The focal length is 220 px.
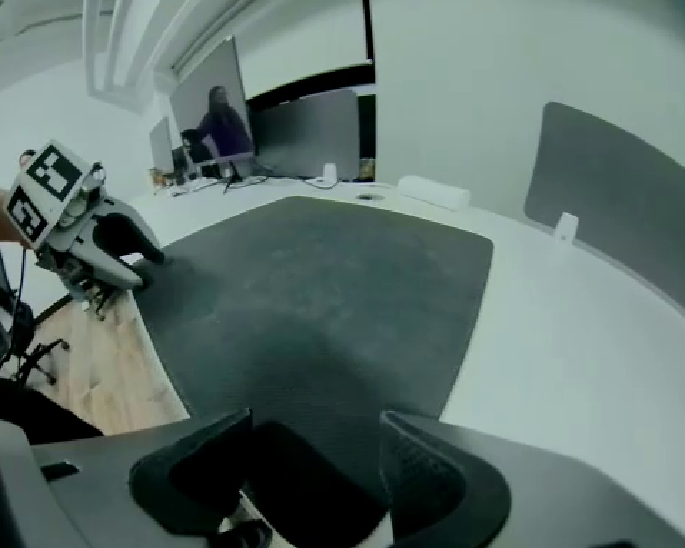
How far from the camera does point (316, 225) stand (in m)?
0.34

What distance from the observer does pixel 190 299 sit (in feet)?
0.62

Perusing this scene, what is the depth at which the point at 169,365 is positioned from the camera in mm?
124

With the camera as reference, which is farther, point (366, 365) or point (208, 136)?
point (208, 136)

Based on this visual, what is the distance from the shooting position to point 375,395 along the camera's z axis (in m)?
0.12

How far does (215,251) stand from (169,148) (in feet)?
4.56

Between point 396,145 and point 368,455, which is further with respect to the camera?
point 396,145

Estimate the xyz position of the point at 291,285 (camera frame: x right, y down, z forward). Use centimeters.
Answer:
(-5.1, 1.1, 21.0)

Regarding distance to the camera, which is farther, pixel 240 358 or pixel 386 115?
pixel 386 115

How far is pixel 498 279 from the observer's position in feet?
0.74

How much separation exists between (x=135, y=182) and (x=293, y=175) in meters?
2.42

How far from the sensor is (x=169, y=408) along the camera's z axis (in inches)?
3.85

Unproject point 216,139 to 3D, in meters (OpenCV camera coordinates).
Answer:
(-0.430, -0.499, 0.650)

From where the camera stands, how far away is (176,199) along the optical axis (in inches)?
29.80

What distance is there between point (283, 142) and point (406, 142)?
1.380ft

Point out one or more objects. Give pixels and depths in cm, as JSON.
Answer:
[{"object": "mat", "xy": [312, 286], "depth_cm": 20.8}]

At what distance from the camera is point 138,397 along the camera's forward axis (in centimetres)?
10.0

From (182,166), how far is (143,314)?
1.43 m
